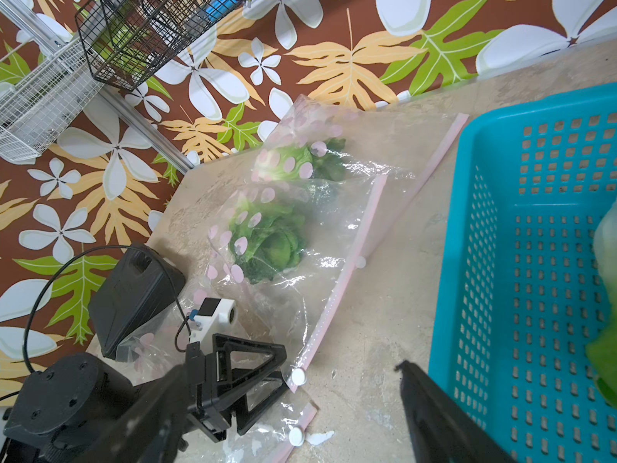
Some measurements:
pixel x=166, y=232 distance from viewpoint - 72.6 cm.
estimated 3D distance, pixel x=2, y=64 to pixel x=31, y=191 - 26.9 cm.
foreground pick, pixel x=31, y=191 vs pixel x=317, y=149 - Pixel x=317, y=149.
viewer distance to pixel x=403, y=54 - 47.4 cm.
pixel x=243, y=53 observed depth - 54.1 cm.
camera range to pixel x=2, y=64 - 54.3 cm.
